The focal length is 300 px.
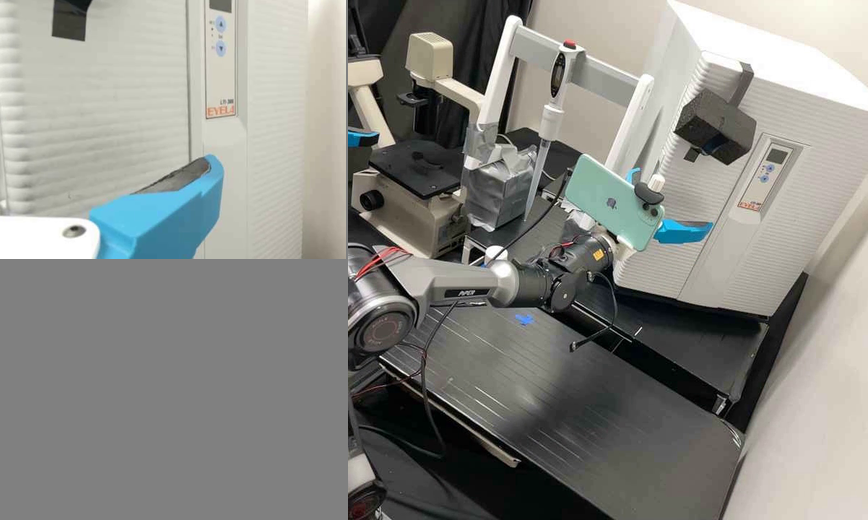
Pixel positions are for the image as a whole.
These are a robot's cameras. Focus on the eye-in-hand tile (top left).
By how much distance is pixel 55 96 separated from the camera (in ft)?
0.450

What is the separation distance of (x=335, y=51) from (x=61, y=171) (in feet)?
0.948

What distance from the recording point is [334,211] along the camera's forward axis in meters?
0.315

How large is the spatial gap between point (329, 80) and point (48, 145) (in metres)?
0.285

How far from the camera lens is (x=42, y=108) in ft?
0.440

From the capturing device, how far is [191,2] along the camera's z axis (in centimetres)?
18.0

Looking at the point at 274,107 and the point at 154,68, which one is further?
the point at 274,107

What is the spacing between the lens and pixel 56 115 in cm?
13.8

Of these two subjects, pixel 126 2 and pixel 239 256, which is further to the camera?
pixel 239 256

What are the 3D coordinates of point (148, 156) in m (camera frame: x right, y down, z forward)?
(-0.014, 0.016, 0.170)

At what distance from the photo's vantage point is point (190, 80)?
18.5cm

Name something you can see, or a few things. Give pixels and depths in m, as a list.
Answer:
- ribbed door (120, 103): 0.157 m
- control panel (222, 49): 0.199 m

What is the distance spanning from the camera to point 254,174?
0.757ft

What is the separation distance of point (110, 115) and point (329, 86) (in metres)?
0.252

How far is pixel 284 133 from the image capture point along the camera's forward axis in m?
0.253

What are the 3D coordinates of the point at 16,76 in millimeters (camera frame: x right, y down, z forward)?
(-68, -23, 129)

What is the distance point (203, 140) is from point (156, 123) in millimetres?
39

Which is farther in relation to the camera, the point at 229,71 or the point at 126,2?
the point at 229,71
